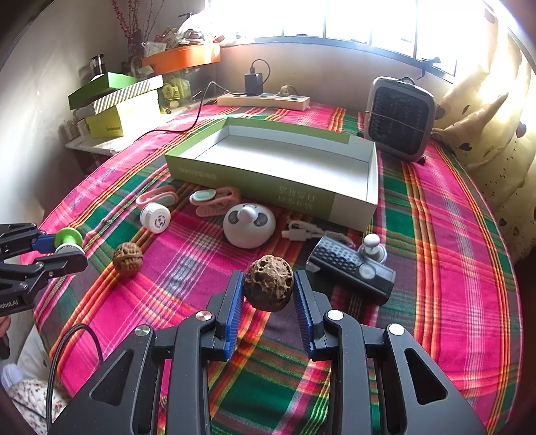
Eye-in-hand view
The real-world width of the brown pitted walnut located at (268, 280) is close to 2.7 centimetres.
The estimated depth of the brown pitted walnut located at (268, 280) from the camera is 10.4 centimetres.
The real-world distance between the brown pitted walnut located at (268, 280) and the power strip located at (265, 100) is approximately 50.6 centimetres.
